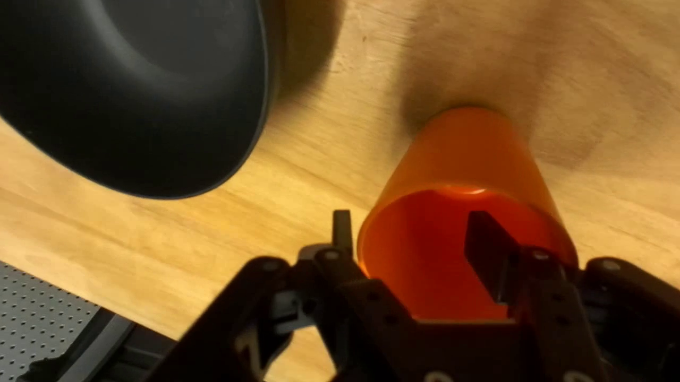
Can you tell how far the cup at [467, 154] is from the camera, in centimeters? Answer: Depth: 14.1 cm.
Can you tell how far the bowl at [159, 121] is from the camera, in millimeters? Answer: Estimated at 231 mm.
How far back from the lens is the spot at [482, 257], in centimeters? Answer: Somewhere near 15.1 cm.
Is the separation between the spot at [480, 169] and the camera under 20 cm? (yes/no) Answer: Yes.
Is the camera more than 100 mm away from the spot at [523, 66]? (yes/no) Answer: Yes.
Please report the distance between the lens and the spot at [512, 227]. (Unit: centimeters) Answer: I'd estimate 18.5 cm.
